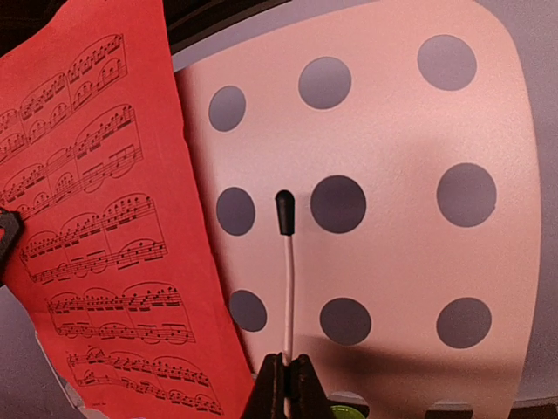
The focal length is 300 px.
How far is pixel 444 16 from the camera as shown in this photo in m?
0.07

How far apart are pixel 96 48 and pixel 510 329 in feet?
0.74

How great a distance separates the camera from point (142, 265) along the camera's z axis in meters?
0.14

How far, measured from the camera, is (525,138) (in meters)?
0.07

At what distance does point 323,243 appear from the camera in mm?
104

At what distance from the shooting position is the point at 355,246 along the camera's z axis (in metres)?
0.10

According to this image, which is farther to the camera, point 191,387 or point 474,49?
point 191,387

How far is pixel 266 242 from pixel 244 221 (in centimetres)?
1.3

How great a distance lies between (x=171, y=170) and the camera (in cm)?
12.4

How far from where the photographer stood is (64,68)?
0.13 m

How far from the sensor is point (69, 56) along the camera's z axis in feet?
0.42

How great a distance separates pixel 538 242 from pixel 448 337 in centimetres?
4.4

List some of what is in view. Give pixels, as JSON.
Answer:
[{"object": "thin white wire", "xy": [288, 271]}]

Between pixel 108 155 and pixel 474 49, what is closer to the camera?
pixel 474 49

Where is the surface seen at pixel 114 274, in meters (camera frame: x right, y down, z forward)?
(-0.094, 0.037, 0.143)

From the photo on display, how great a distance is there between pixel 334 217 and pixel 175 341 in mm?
102

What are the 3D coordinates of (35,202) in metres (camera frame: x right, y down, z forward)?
(-0.174, -0.003, 0.157)

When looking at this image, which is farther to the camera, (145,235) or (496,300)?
(145,235)
